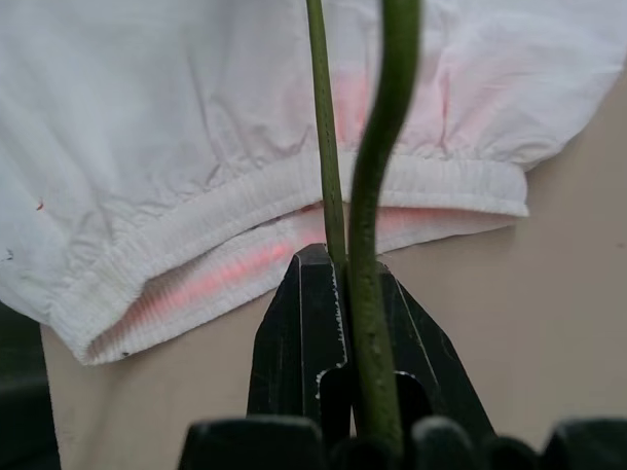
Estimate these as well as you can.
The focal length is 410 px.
[INFO] distance from the spot at 166,232 to the spot at 362,242 (inches): 5.6
[INFO] the spot at 187,372 camera range (inches): 7.4
[INFO] estimated depth of the spot at 451,130 (inches): 8.7
[INFO] the spot at 362,242 z-depth (inches): 2.8
[INFO] the spot at 423,325/the spot at 126,219 closer to camera: spot at 423,325
[INFO] the spot at 391,212 camera range (inches): 8.3
[INFO] the spot at 166,232 z distance from camera (inches): 7.4
